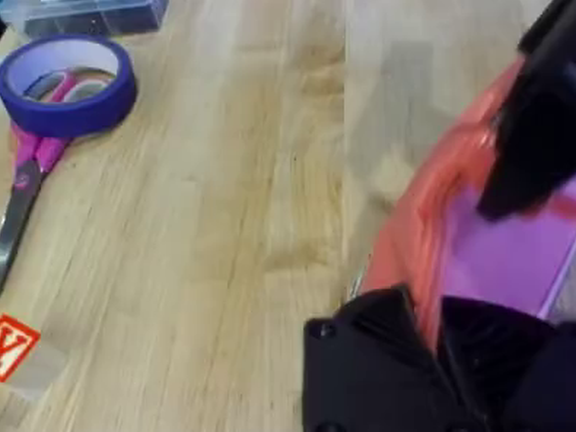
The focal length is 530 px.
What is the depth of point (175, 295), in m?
0.312
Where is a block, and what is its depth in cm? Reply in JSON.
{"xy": [16, 359], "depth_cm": 26.8}
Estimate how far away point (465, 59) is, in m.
0.392
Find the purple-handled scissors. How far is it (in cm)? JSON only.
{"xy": [40, 151], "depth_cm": 38.2}
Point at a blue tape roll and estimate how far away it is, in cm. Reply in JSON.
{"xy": [66, 51], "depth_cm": 42.1}
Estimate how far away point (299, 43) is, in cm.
42.9
